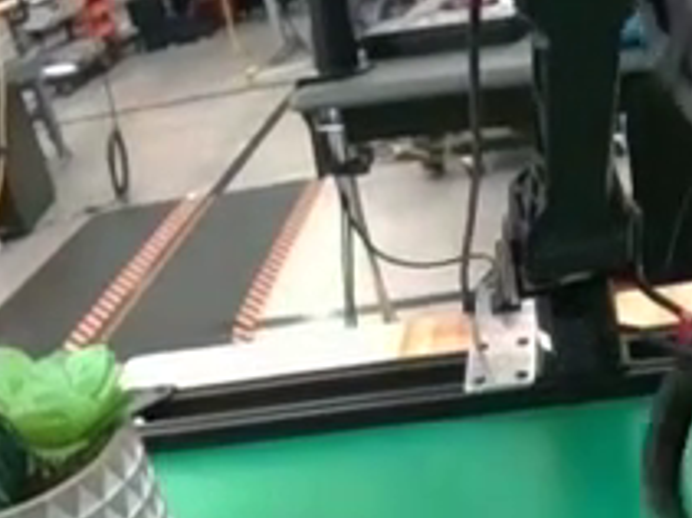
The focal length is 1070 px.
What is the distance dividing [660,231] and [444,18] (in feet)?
1.254

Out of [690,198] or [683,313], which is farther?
[690,198]

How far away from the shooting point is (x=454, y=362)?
0.789m

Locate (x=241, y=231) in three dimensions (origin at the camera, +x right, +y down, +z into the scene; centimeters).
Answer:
(-36.7, -9.0, 390.7)

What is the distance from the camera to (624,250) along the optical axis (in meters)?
0.657

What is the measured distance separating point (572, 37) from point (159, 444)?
17.76 inches

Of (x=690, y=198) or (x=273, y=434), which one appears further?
(x=690, y=198)

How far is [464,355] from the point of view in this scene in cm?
79.4

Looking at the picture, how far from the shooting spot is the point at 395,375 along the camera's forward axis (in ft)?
2.627

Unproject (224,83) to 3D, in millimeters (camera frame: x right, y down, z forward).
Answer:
(-614, -893, 5752)

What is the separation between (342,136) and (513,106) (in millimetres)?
213

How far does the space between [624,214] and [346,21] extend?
603mm

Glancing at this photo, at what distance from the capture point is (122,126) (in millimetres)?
5552

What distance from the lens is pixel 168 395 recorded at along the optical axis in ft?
2.798

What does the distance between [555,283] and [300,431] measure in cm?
21.9

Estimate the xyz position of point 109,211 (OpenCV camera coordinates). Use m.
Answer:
(-0.949, -0.180, 4.477)

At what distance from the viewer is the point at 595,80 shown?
533mm

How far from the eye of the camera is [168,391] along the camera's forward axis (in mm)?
858

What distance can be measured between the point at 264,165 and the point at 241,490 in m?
3.909

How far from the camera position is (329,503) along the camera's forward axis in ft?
2.225
